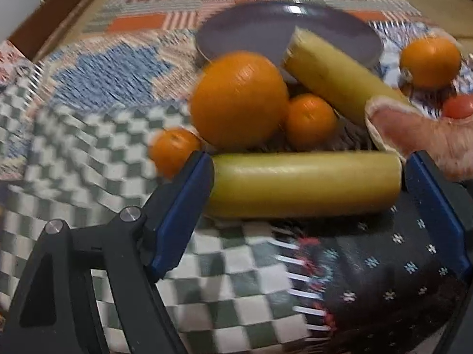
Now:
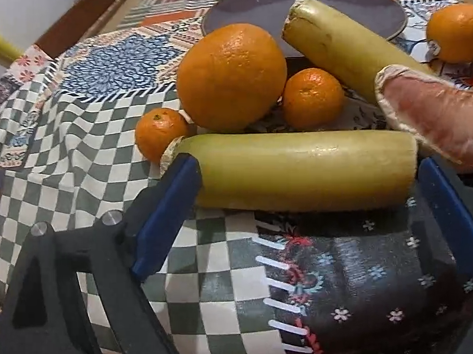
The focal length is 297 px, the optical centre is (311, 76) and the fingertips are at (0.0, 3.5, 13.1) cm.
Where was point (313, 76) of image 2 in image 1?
[310, 101]
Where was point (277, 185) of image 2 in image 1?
[293, 197]
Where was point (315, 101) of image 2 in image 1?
[313, 125]
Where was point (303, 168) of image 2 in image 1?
[310, 183]
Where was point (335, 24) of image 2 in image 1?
[332, 59]
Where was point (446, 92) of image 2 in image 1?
[422, 121]
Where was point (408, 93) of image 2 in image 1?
[393, 122]
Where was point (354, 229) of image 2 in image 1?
[351, 230]
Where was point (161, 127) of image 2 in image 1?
[180, 147]
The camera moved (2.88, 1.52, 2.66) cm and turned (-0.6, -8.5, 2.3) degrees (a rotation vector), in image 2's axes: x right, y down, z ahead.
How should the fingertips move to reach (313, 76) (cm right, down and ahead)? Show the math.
Same point in image 1: (310, 101)
Lens distortion: small
With the camera's turn undone = (310, 101) rotated by (0.6, 8.5, -2.3) degrees = (355, 97)
Parallax in x = 355 - 313 = 42 px
Pixels from centre = 355 - 311 = 44 px
Depth = (focal length × move right - pixels from centre × move ahead) / parallax = (297 × 2.88 - 44 × 2.66) / 42 = (855.36 - 117.04) / 42 = 738.32 / 42 = 17.6 cm
Right of the camera = (x - centre x) × depth / focal length = (313 - 311) × 17.6 / 297 = 0.1 cm
Down from the camera = (y - centre y) × depth / focal length = (76 - 76) × 17.6 / 297 = 0.0 cm
From the fingertips = (right, down, depth) - fingertips = (0.1, 0.0, 17.6) - (0.0, 3.5, 13.1) = (0.1, -3.5, 4.5) cm
Between the fingers? no
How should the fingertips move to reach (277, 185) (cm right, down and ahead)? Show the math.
Same point in image 1: (293, 197)
Lens distortion: small
With the camera's turn undone = (293, 197) rotated by (0.6, 8.5, -2.3) degrees = (342, 194)
Parallax in x = 342 - 277 = 65 px
Pixels from centre = 342 - 311 = 31 px
Depth = (focal length × move right - pixels from centre × move ahead) / parallax = (297 × 2.88 - 31 × 2.66) / 65 = (855.36 - 82.46) / 65 = 772.9 / 65 = 11.9 cm
Right of the camera ≈ -1.4 cm
Down from the camera ≈ 4.6 cm
From the fingertips = (right, down, depth) - fingertips = (-1.4, 4.6, 11.9) - (0.0, 3.5, 13.1) = (-1.4, 1.1, -1.2) cm
Between the fingers? yes
